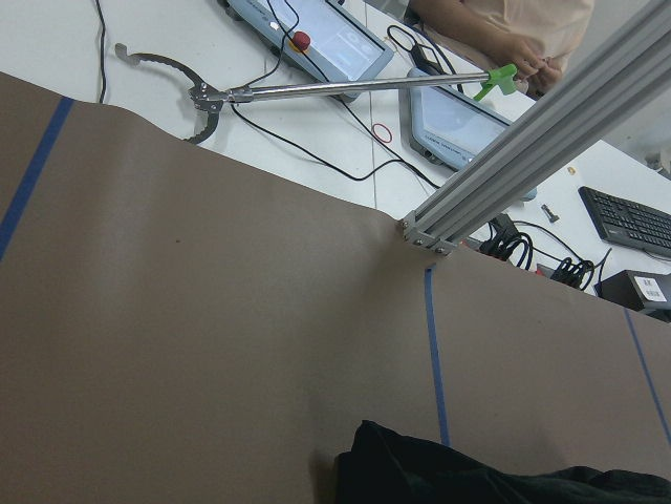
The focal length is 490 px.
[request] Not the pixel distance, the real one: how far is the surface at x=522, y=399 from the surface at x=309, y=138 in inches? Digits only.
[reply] 18.5
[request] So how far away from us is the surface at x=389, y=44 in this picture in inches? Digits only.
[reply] 40.9
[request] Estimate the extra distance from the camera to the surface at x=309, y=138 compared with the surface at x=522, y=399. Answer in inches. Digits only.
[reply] 8.0
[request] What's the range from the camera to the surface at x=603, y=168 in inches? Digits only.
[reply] 51.0
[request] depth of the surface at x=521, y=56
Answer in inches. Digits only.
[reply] 50.7
